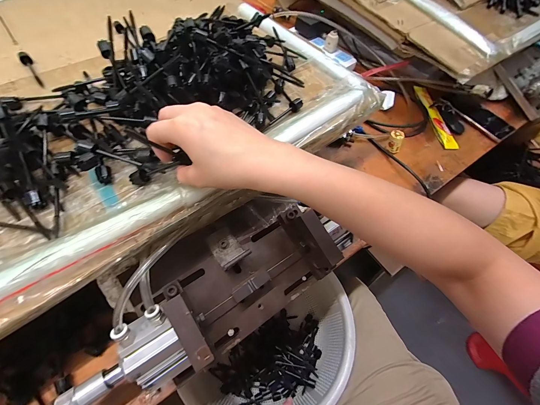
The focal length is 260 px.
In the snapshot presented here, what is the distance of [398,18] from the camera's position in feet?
1.84

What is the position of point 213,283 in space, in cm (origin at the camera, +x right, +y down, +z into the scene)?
(-7.3, 10.4, 33.0)

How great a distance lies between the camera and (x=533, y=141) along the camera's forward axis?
866 millimetres

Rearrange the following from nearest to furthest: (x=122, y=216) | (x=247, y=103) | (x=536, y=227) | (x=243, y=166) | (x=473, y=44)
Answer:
(x=243, y=166), (x=122, y=216), (x=247, y=103), (x=473, y=44), (x=536, y=227)

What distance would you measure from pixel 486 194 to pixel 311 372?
1.855 ft

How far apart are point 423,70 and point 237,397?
0.82 metres

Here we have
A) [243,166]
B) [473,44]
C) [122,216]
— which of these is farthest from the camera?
[473,44]

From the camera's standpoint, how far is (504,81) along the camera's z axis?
64.1 centimetres

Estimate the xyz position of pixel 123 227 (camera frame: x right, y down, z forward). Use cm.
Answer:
(-13.7, 2.3, 24.1)

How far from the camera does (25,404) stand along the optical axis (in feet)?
0.93

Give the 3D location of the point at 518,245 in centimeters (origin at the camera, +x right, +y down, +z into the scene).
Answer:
(59.7, 10.3, 62.1)

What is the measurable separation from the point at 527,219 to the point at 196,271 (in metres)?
0.72

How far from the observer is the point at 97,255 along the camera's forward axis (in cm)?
23.6

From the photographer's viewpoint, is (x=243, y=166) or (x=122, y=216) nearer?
(x=243, y=166)

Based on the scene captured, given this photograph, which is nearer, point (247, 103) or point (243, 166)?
point (243, 166)

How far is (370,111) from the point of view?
39.5cm

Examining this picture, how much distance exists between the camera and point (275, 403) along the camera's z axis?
0.52m

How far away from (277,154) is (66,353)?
0.34 meters

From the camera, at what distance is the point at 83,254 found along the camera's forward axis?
230 mm

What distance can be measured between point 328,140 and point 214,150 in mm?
206

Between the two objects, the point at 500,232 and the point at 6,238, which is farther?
the point at 500,232

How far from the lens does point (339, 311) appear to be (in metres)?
0.54

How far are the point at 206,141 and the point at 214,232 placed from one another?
0.17 m
